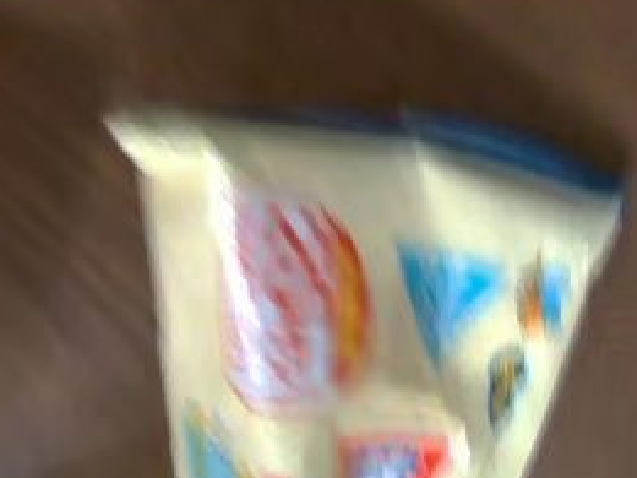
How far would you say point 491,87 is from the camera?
0.679 feet

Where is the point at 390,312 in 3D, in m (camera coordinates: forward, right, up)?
(0.174, 0.016, -0.016)

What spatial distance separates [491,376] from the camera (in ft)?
0.62

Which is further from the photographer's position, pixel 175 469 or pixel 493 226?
pixel 175 469

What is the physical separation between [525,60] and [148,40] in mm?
96

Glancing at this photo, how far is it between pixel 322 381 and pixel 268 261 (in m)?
0.03

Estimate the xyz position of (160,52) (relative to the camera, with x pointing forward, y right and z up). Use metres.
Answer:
(0.189, -0.038, 0.044)

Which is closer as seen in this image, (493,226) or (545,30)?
(493,226)

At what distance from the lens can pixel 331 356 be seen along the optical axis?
0.561 feet

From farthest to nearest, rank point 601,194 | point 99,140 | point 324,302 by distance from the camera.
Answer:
point 601,194 > point 99,140 > point 324,302

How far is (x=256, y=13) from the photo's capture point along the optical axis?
192mm

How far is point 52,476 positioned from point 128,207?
0.07 m

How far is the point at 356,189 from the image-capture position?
0.17 metres

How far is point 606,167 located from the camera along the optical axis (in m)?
0.22

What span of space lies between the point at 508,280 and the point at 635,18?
8.2cm

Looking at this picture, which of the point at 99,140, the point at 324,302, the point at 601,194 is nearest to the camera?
the point at 324,302

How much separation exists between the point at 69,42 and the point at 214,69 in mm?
34

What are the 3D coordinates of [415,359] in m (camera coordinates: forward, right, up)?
(0.178, 0.021, -0.027)

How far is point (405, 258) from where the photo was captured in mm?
173

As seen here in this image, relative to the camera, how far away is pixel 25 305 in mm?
196

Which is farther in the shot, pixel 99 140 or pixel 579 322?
pixel 579 322

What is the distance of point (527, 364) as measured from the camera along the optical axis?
0.20m

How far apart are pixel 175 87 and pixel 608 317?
0.446ft
